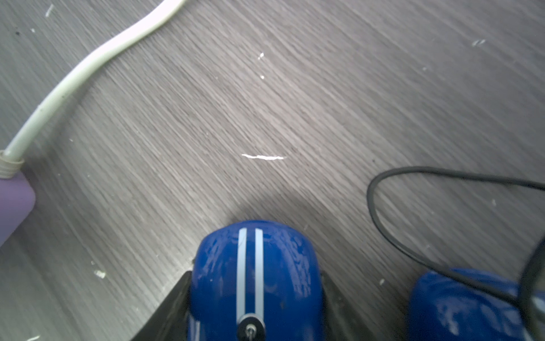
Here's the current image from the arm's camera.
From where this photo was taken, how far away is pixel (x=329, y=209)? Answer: ~4.0 inches
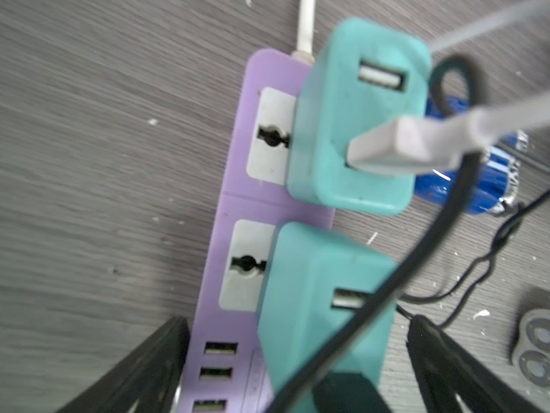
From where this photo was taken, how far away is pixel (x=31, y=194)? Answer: ~4.0 inches
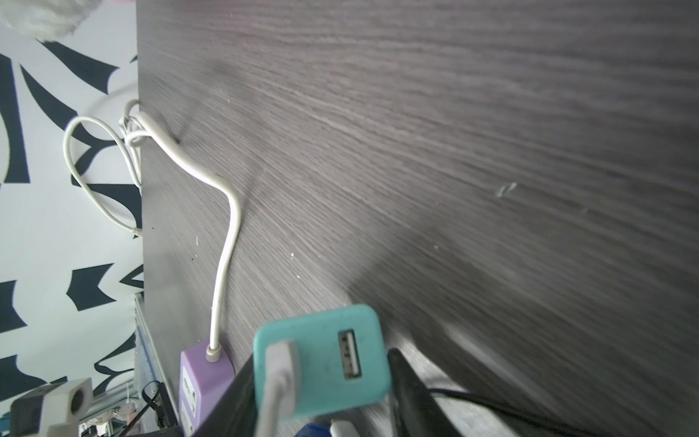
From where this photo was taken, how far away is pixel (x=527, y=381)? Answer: ~3.1 inches
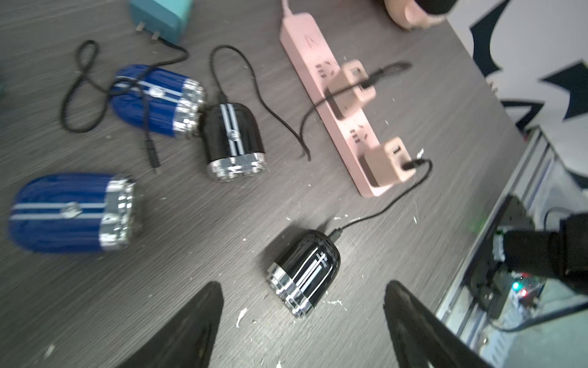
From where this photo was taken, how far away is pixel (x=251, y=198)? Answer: ~8.7 inches
